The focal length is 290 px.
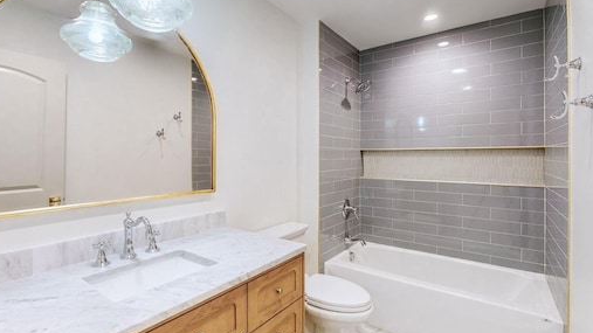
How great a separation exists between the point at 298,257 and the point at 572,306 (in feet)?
4.81

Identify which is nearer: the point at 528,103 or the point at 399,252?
the point at 528,103

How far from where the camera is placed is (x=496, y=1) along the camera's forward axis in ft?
7.38

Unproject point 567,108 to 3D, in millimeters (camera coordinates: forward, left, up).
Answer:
(1602, -1442, 315)

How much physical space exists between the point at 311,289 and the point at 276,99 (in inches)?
55.7

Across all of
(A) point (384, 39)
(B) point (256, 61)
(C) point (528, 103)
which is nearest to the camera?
(B) point (256, 61)

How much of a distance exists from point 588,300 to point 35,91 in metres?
2.46

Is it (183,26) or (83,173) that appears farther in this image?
(183,26)

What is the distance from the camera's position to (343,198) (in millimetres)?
2886

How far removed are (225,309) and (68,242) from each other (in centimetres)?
70

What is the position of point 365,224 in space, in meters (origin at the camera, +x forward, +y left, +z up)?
(3.20, -0.74, -0.63)

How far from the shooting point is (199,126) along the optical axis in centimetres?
169

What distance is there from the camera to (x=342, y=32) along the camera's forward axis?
2.74m

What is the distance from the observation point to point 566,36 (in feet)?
5.39

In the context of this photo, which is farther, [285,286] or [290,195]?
[290,195]

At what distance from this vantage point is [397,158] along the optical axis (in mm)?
3047

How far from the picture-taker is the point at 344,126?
9.50ft

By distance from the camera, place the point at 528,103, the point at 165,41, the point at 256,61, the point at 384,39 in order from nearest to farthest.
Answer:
the point at 165,41 < the point at 256,61 < the point at 528,103 < the point at 384,39

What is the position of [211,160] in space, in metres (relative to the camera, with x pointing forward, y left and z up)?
(1.76, 0.52, 0.04)

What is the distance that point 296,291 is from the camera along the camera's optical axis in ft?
4.75

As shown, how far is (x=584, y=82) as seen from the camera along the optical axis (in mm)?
1359

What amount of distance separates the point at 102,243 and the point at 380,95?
2.76 m

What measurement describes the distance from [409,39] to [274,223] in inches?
88.4
